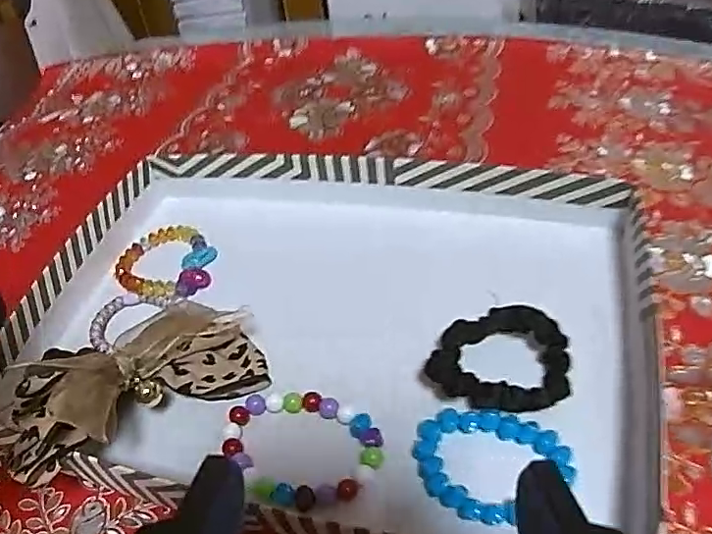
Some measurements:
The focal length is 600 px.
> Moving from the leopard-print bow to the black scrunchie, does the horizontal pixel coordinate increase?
yes
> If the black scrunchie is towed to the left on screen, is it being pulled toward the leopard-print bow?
yes
